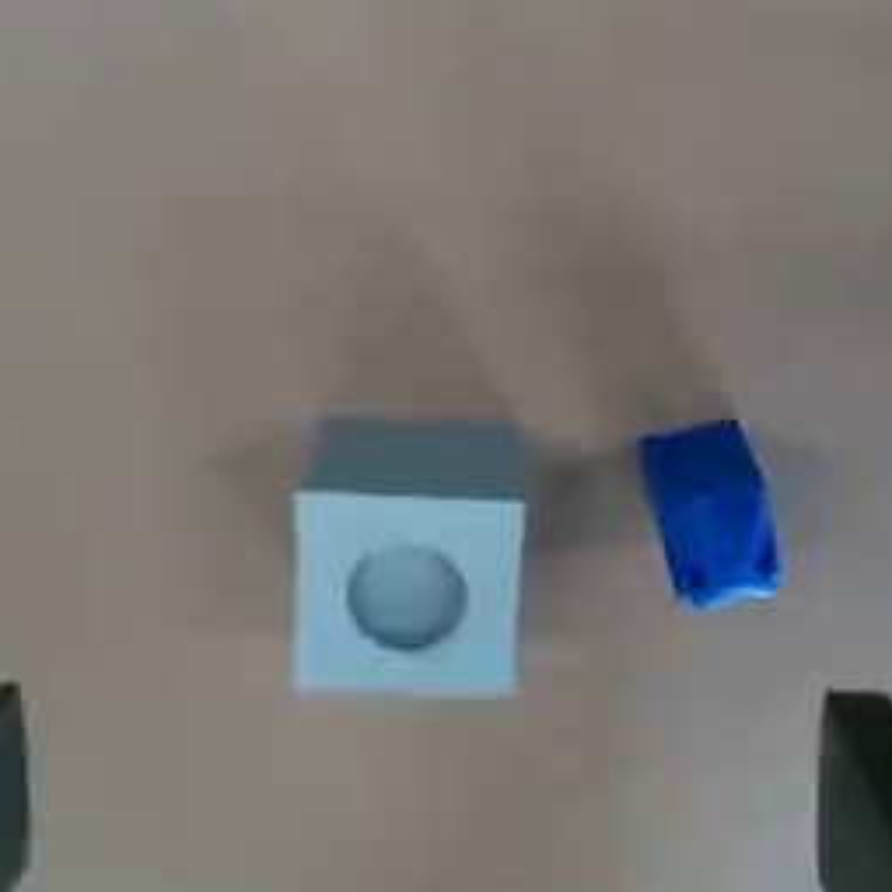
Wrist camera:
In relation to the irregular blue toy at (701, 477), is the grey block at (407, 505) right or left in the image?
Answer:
left
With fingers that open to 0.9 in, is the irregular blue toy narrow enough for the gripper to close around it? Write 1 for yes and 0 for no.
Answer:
0
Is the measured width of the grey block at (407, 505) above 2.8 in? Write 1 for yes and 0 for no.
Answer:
1
